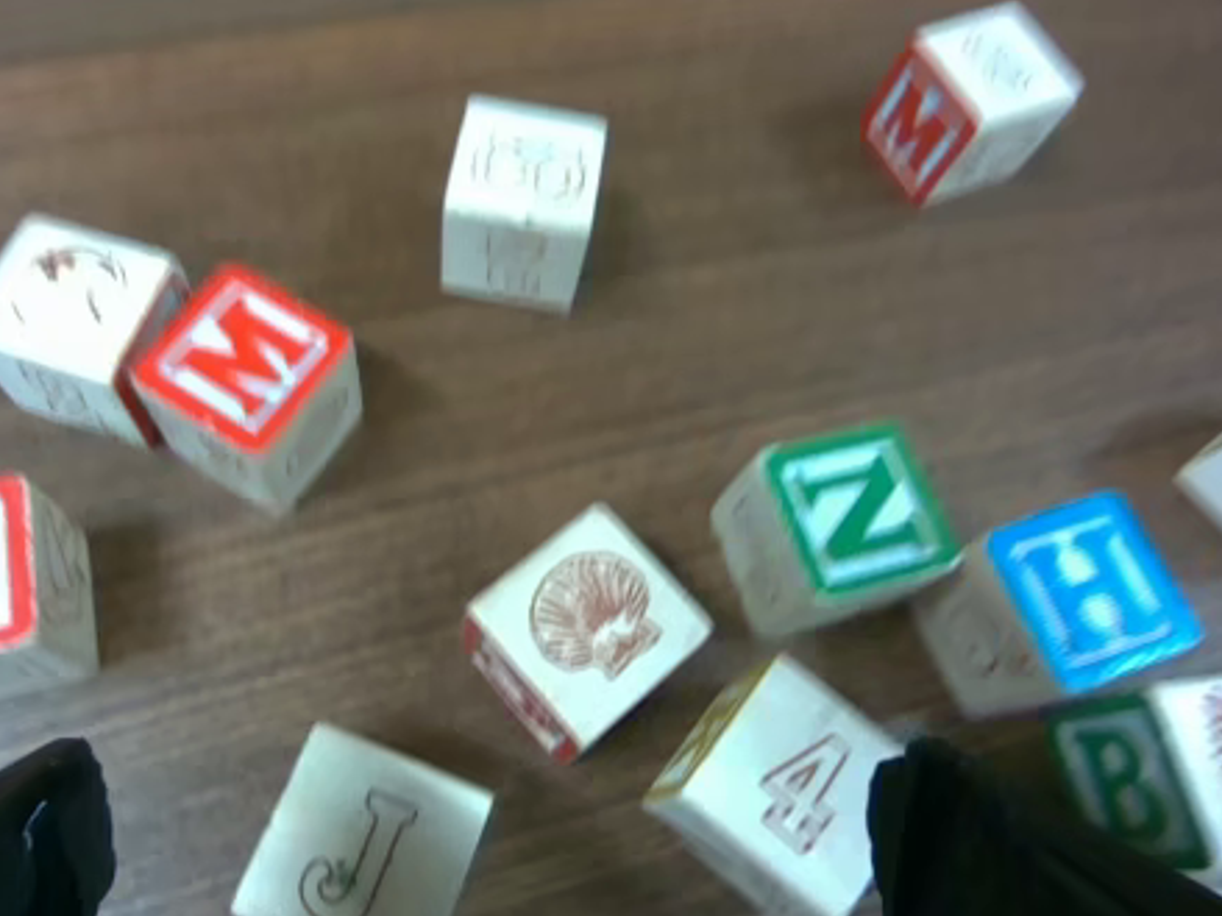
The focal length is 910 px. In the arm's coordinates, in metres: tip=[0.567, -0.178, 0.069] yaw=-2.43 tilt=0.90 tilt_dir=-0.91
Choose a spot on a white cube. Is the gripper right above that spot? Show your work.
White cube: at (524, 182)
Going straight down, the gripper lands at: (479, 817)
Offset right in the image ≈ 0.007 m
Offset up in the image ≈ 0.120 m
Image right, in the arm's axes = (cos(yaw), sin(yaw)) = (cos(-2.43), sin(-2.43)) = (-0.757, -0.653)
Image up, in the arm's axes = (-sin(yaw), cos(yaw)) = (0.653, -0.757)
Move = offset right × image right + offset up × image up = 0.007 × (-0.757, -0.653) + 0.120 × (0.653, -0.757) = (0.073, -0.095) m
New position = tip + move = (0.567, -0.178) + (0.073, -0.095) = (0.640, -0.273) m
Length of the move = √(0.073² + (-0.095)²) = 0.120 m
Lined up (within 0.02 m)? 0.120 ≥ 0.02, so no
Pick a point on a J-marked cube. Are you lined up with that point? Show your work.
J-marked cube: at (352, 883)
Going straight down, the gripper lands at: (479, 817)
Offset right in the image ≈ -0.018 m
Offset up in the image ≈ -0.010 m
Image right, in the arm's axes = (cos(yaw), sin(yaw)) = (cos(-2.43), sin(-2.43)) = (-0.757, -0.653)
Image up, in the arm's axes = (-sin(yaw), cos(yaw)) = (0.653, -0.757)
Move = offset right × image right + offset up × image up = -0.018 × (-0.757, -0.653) + (-0.010) × (0.653, -0.757) = (0.007, 0.019) m
New position = tip + move = (0.567, -0.178) + (0.007, 0.019) = (0.574, -0.159) m
Length of the move = √(0.007² + 0.019²) = 0.02025 m
Lined up (within 0.02 m)? 0.02025 ≥ 0.02, so no
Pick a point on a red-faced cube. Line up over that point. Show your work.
Red-faced cube: at (246, 380)
Going straight down, the gripper lands at: (479, 817)
Offset right in the image ≈ -0.043 m
Offset up in the image ≈ 0.073 m
Image right, in the arm's axes = (cos(yaw), sin(yaw)) = (cos(-2.43), sin(-2.43)) = (-0.757, -0.653)
Image up, in the arm's axes = (-sin(yaw), cos(yaw)) = (0.653, -0.757)
Move = offset right × image right + offset up × image up = -0.043 × (-0.757, -0.653) + 0.073 × (0.653, -0.757) = (0.080, -0.027) m
New position = tip + move = (0.567, -0.178) + (0.080, -0.027) = (0.647, -0.205) m
Length of the move = √(0.080² + (-0.027)²) = 0.084 m
Lined up to begin with (within 0.02 m)? 0.084 ≥ 0.02, so no
